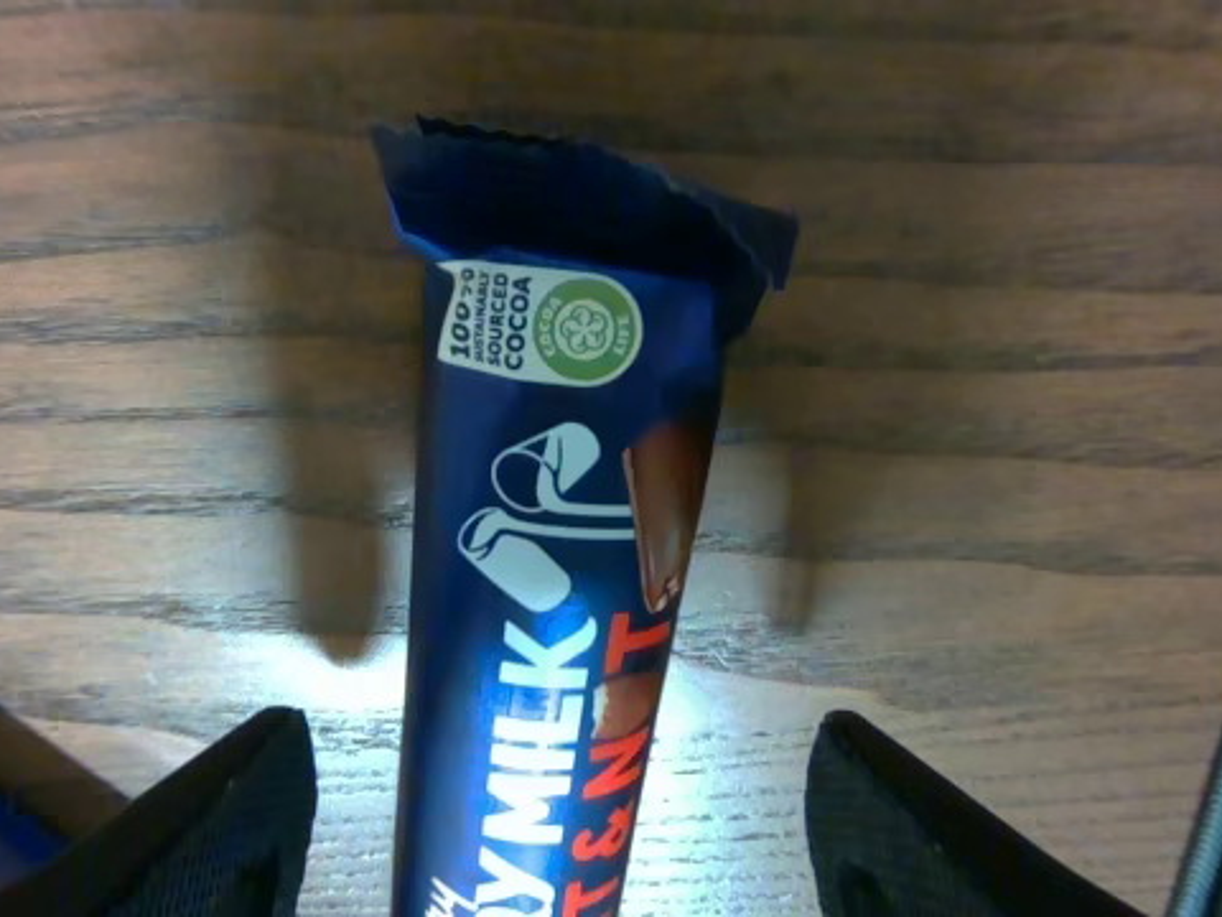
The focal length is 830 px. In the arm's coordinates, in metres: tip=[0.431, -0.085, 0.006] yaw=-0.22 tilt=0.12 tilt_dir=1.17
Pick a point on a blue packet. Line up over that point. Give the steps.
Blue packet: pixel (602, 276)
Going straight down, the gripper lands at: (544, 751)
Offset right in the picture ≈ 0.005 m
Offset up in the picture ≈ 0.054 m
Picture right, in the arm's axes = (cos(yaw), sin(yaw)) = (cos(-0.22), sin(-0.22)) = (0.976, -0.218)
Picture up, in the arm's axes = (-sin(yaw), cos(yaw)) = (0.218, 0.976)
Move = offset right × picture right + offset up × picture up = 0.005 × (0.976, -0.218) + 0.054 × (0.218, 0.976) = (0.017, 0.052) m
Target = tip + move = (0.431, -0.085) + (0.017, 0.052) = (0.448, -0.033) m
Length of the move = √(0.017² + 0.052²) = 0.055 m
Already lined up (within 0.02 m)? 0.055 ≥ 0.02, so no
